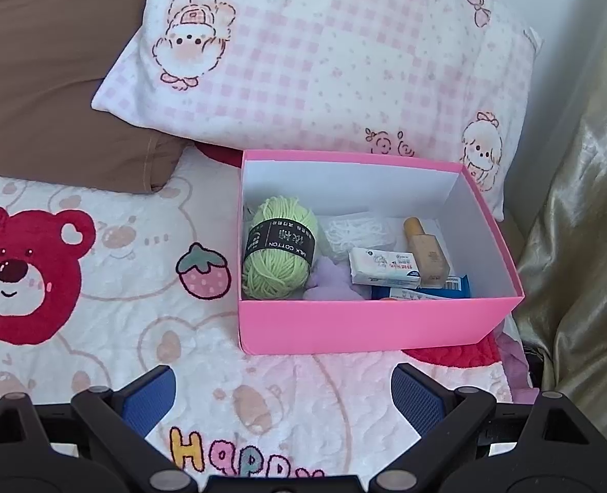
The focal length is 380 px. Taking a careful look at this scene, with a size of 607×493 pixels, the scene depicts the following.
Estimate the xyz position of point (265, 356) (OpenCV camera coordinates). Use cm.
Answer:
(-3.9, 11.4, 38.5)

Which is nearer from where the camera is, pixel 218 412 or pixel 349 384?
pixel 218 412

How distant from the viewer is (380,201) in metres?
0.507

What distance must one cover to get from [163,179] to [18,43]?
0.361m

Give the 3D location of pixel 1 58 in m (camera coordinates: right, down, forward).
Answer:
(-0.480, -0.326, 0.424)

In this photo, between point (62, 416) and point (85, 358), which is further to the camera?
point (85, 358)

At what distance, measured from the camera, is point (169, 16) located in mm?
417

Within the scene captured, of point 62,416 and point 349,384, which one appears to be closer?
point 62,416

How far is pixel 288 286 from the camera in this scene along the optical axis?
395 mm

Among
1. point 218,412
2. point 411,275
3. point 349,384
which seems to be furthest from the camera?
point 411,275

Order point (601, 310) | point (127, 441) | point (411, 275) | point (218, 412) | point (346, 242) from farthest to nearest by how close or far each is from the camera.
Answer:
point (601, 310) → point (346, 242) → point (411, 275) → point (218, 412) → point (127, 441)

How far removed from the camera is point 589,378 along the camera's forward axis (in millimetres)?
546

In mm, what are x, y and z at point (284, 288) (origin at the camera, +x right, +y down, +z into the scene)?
(-19, 44, 394)

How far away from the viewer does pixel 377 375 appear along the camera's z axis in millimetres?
384

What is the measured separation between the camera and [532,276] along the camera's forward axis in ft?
2.294

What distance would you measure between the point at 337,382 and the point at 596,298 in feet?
1.870

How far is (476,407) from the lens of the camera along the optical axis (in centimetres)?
7.8

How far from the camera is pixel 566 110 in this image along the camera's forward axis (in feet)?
2.479

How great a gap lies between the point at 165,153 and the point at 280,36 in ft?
0.760

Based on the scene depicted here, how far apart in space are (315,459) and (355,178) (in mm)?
326

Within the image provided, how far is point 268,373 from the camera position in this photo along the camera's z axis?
0.373 meters

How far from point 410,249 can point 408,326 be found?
0.421 ft

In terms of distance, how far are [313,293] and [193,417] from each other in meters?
0.177
